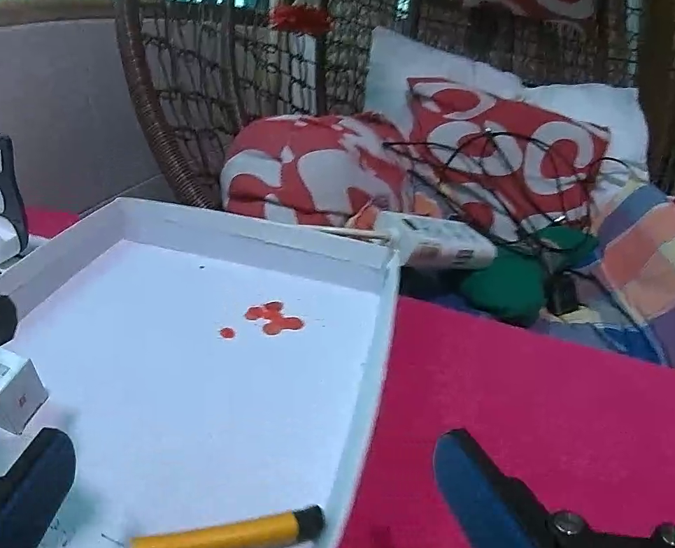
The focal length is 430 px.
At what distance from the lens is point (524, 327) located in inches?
15.91

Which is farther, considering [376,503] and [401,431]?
[401,431]

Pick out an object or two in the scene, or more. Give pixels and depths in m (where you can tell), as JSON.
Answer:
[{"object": "white tray", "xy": [371, 364]}, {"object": "table", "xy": [573, 392], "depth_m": 0.271}]

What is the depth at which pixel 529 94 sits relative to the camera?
0.752 metres

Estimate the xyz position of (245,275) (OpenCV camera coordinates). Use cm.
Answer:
(-7.3, 0.1, 33.7)

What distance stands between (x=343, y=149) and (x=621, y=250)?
392mm

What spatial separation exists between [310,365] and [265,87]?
479 millimetres

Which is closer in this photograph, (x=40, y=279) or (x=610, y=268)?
(x=40, y=279)

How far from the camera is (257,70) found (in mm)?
576

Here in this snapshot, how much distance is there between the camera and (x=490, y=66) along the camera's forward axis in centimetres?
77.0

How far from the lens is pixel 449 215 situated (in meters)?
0.601

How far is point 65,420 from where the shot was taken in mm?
190

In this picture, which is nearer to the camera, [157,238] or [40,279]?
[40,279]

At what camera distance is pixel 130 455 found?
7.19 inches

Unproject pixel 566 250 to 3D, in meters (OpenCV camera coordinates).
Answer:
(0.304, -0.035, 0.511)

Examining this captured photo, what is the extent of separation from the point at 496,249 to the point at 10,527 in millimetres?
457

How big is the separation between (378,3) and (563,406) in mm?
771

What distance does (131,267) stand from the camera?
326 mm
